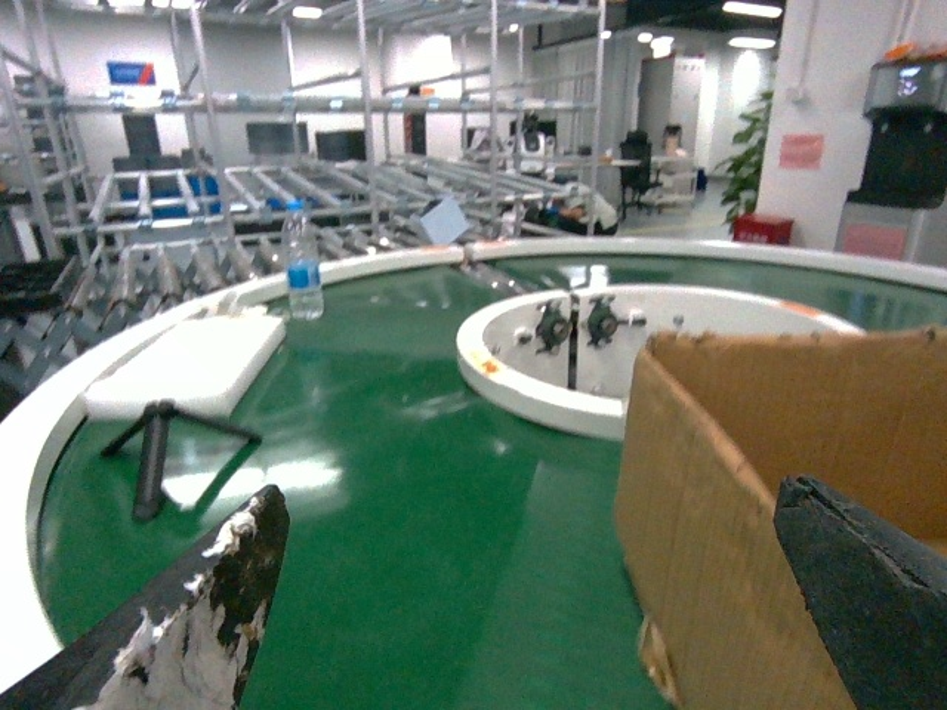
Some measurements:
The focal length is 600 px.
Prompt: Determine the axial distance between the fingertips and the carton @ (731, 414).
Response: Around 11.7 in.

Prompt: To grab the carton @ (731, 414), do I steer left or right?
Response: Right.

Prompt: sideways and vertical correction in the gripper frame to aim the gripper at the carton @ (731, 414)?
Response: Right: 7.0 in and down: 7.6 in.

